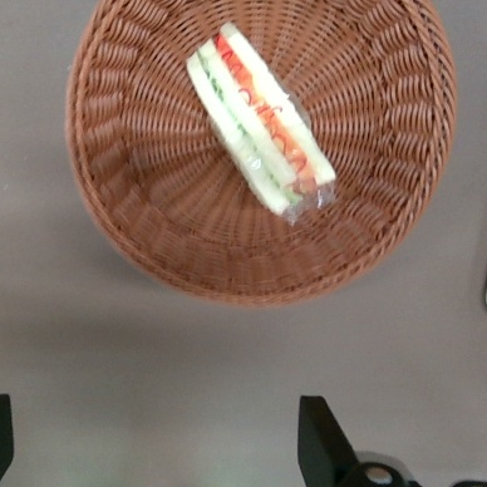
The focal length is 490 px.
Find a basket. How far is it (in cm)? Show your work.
Position in the image: (347, 29)
Endpoints: (67, 122), (453, 122)
Apparent size = 453 − 67 = 386 px
Real size ≈ 28.8 cm
Distance from the camera = focal length × real size ÷ apparent size = 490 × 28.8 ÷ 386 = 36.6 cm
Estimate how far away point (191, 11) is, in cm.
37.5
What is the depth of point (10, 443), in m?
0.151
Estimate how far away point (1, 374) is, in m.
0.532
